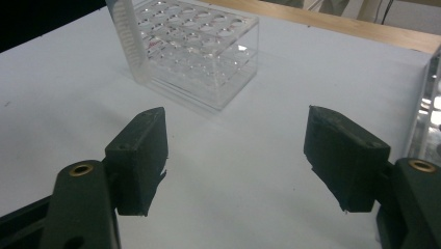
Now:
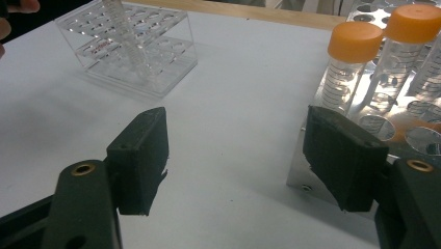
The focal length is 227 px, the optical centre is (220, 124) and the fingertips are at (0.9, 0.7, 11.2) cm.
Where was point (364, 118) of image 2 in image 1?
out of view
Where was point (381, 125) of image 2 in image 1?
out of view
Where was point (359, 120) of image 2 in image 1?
out of view
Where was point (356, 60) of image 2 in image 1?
out of view
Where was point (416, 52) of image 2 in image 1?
out of view
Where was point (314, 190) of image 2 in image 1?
out of view
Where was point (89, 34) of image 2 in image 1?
[150, 35]
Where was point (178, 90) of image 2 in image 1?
[236, 104]
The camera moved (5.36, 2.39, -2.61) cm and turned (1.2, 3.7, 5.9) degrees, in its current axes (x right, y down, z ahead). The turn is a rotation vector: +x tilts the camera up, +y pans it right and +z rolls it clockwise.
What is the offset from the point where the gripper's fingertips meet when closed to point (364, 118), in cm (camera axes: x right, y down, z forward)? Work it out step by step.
Match in image 1: out of view, so can't triangulate
Estimated depth ≈ 13.4 cm
Right of the camera = (x − centre x) × depth ÷ focal length = (364 − 220) × 13.4 ÷ 227 = 8.5 cm
Down from the camera = (y − centre y) × depth ÷ focal length = (118 − 124) × 13.4 ÷ 227 = -0.4 cm
Offset = (right, down, depth) − fingertips = (8.5, -0.4, 13.4) − (0.9, 0.7, 11.2) = (7.6, -1.1, 2.2) cm
Between the fingers? no
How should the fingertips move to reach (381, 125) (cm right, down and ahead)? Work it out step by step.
Match in image 1: out of view, so can't triangulate
Estimated depth ≈ 13.0 cm
Right of the camera = (x − centre x) × depth ÷ focal length = (381 − 220) × 13.0 ÷ 227 = 9.2 cm
Down from the camera = (y − centre y) × depth ÷ focal length = (125 − 124) × 13.0 ÷ 227 = 0.1 cm
Offset = (right, down, depth) − fingertips = (9.2, 0.1, 13.0) − (0.9, 0.7, 11.2) = (8.3, -0.6, 1.8) cm
Between the fingers? no
